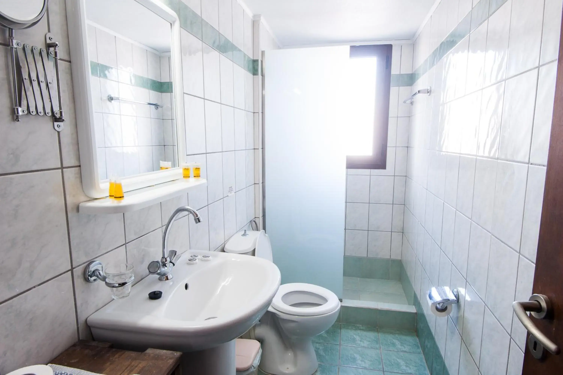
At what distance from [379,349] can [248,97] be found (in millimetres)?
1988

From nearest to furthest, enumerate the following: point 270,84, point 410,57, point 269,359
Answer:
point 269,359 < point 270,84 < point 410,57

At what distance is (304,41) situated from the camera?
279 centimetres

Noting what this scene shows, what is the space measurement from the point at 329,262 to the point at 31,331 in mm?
1924

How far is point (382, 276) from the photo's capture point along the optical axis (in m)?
3.05

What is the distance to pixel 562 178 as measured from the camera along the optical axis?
67 cm

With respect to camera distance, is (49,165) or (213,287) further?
(213,287)

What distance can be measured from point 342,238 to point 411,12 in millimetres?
1666

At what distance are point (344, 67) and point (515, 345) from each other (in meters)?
1.80

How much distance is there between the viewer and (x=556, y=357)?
0.67 metres

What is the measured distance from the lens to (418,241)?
232cm

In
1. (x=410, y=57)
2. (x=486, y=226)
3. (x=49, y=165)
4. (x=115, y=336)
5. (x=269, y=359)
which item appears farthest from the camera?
(x=410, y=57)

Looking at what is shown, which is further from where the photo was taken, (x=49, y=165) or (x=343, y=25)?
(x=343, y=25)

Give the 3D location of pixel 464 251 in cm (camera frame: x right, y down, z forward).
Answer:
(84, 29, 144)

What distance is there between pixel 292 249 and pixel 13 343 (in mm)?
1851

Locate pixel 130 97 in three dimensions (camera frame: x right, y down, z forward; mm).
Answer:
(-526, -314, 1089)

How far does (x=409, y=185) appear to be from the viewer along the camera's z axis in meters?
2.71

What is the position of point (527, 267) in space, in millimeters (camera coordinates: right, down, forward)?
(736, 239, 935)

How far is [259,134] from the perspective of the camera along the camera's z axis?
7.77ft

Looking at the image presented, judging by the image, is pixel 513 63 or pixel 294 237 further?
pixel 294 237

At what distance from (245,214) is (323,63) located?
3.90 feet

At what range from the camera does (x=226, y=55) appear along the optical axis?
5.97 feet

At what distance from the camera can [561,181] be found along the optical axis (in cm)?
67
